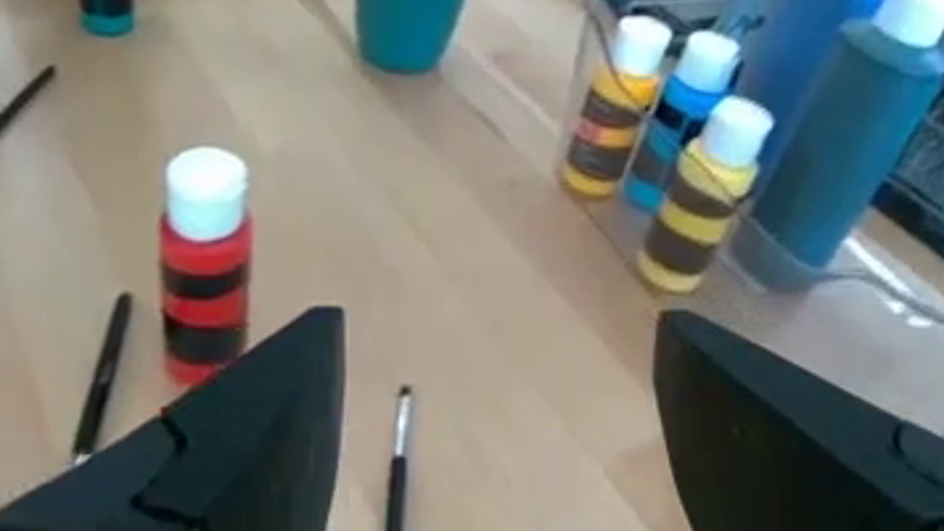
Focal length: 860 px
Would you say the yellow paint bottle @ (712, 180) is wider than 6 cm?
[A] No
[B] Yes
A
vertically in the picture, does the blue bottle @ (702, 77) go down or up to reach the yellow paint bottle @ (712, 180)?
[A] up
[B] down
B
